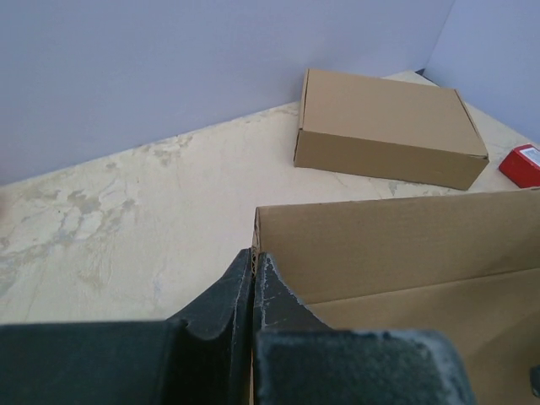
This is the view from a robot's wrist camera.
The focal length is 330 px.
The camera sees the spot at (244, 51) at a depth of 0.48 metres.
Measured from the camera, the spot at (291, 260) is 0.18 metres away.
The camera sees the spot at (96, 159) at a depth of 0.46 metres.
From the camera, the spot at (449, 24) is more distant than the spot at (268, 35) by 0.21 metres.
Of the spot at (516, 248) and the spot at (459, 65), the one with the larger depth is the spot at (459, 65).
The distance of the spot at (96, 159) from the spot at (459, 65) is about 0.73 metres.
